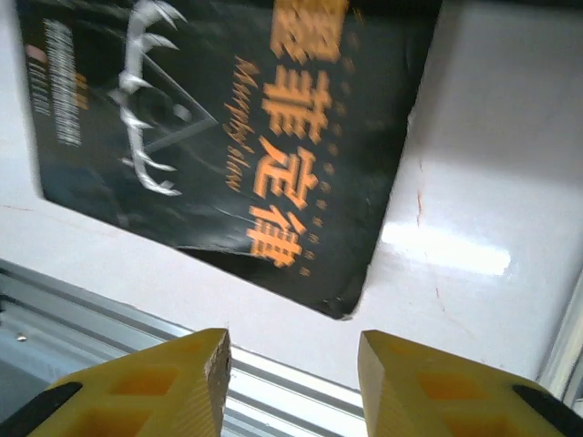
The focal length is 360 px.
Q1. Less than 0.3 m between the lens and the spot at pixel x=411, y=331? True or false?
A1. true

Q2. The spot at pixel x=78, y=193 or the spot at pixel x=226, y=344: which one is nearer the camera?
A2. the spot at pixel x=226, y=344

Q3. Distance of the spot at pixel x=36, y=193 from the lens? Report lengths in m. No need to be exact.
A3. roughly 0.25 m

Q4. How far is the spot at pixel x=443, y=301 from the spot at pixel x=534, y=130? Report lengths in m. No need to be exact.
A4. roughly 0.08 m

